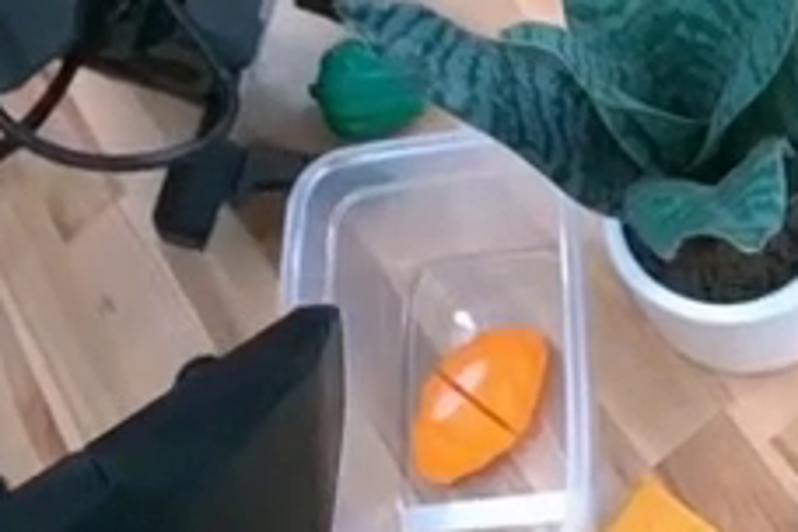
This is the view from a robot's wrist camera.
[request] To get to the green plant @ 708,33, does the orange toy fruit @ 484,386 need to travel up or down in the frame?
[reply] up
[request] In the photo, does the orange toy fruit @ 484,386 lie right or left of the white pot @ 754,334?
[reply] left
[request] In the camera view, which way is the orange toy fruit @ 484,386 from the green plant @ 708,33: left or right?
[reply] left
[request] Based on the photo, is the orange toy fruit @ 484,386 too wide to grip with fingers that open to 3.8 inches? Write 1 for yes and 0 for no.
[reply] 0
[request] with the green plant @ 708,33 as reference, is the white pot @ 754,334 up or down in the image
[reply] down
